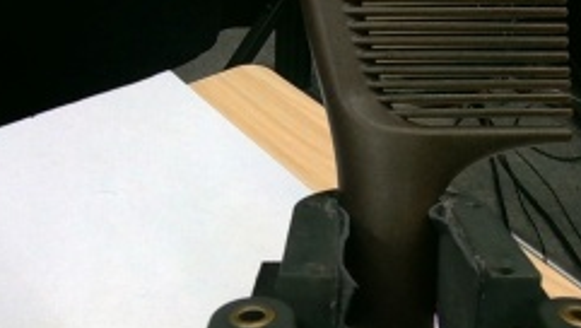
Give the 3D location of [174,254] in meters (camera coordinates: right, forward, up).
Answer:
(-0.072, 0.334, -0.057)

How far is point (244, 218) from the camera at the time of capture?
1.180 feet

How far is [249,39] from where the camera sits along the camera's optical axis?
1429 millimetres

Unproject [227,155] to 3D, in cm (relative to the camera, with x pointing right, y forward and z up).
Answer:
(-4.6, 40.9, 0.6)

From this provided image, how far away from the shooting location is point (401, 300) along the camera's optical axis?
0.087 m

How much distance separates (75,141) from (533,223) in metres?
1.179

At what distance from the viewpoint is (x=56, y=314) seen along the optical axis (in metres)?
0.300

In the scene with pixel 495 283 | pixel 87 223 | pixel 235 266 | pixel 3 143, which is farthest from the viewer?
pixel 3 143

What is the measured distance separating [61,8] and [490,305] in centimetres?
93.7

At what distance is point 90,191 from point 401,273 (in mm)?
328

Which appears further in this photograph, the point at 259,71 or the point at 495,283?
the point at 259,71

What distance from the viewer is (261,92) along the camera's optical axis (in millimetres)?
505

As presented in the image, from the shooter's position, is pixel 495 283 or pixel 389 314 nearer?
pixel 495 283

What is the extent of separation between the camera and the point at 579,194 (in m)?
1.369

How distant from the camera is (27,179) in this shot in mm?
383

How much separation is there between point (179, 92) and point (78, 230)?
164mm

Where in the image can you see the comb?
[435,37]

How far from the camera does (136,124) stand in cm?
43.4
